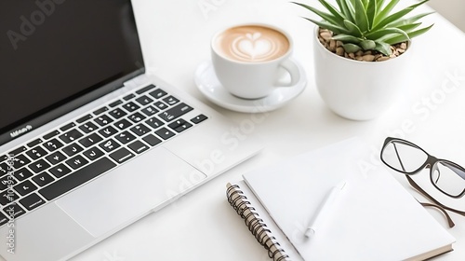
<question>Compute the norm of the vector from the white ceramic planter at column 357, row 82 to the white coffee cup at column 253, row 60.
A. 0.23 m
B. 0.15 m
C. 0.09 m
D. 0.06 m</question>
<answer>B</answer>
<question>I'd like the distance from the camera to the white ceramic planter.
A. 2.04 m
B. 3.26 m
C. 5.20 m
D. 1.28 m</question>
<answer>D</answer>
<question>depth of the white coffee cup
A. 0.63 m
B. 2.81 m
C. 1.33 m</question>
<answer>C</answer>
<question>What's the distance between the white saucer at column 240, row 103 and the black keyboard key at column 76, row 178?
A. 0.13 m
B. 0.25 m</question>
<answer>B</answer>
